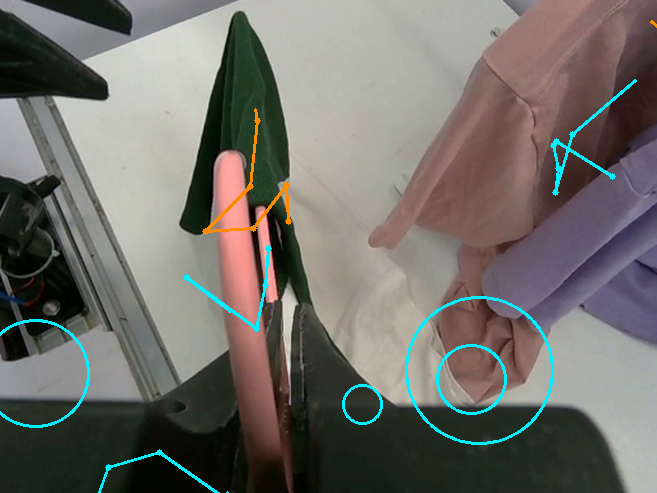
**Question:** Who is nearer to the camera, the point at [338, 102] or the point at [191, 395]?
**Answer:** point at [191, 395]

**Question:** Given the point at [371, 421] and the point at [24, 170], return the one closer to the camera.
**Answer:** point at [371, 421]

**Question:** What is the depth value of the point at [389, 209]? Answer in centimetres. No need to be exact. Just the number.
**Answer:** 65

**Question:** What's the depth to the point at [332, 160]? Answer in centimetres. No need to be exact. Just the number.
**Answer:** 68

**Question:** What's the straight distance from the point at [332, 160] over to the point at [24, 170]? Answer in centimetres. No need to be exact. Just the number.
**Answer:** 42

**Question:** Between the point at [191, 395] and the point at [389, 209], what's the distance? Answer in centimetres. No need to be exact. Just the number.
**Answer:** 59

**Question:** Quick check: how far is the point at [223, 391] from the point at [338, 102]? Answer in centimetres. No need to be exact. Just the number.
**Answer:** 68

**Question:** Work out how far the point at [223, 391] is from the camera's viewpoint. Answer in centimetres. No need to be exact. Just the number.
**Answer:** 8

